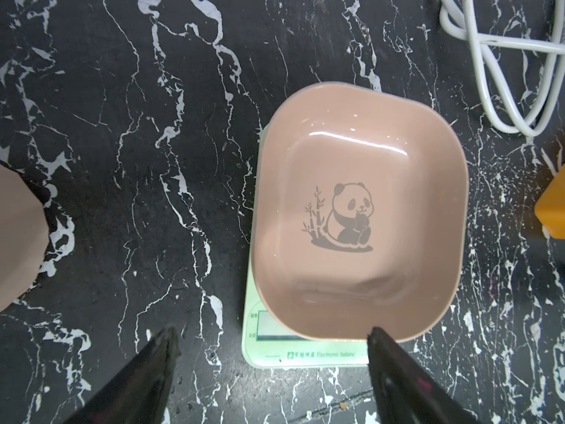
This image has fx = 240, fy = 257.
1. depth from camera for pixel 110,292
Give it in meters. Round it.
about 0.18 m
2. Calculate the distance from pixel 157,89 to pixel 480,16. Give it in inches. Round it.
about 13 in
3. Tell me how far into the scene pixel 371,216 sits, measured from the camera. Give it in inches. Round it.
about 7 in
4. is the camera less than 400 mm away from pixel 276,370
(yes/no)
yes
